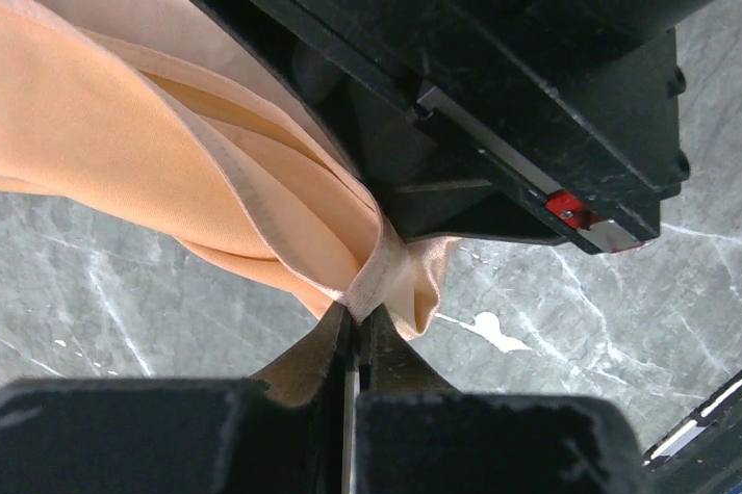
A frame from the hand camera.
Input: How far forward of the tool tip is the cloth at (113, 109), along the tool axis? Roughly is fine. Don't use digits.
Output: five centimetres
Input: The cloth sits on which side of the fingers, left or right?
Output: left
